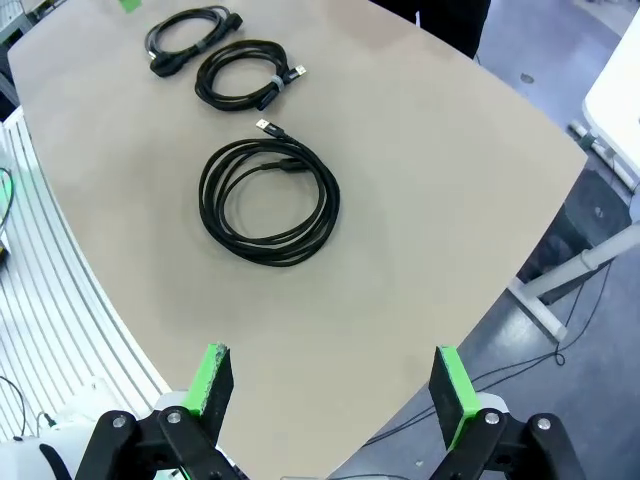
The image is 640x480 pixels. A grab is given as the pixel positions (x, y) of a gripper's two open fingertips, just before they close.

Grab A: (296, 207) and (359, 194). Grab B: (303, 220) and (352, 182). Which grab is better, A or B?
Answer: A

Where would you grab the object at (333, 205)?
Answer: [[231, 171], [255, 191]]

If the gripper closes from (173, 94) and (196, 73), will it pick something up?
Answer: No

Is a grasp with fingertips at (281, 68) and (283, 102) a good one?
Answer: No

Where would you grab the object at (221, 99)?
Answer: [[268, 70], [295, 63]]

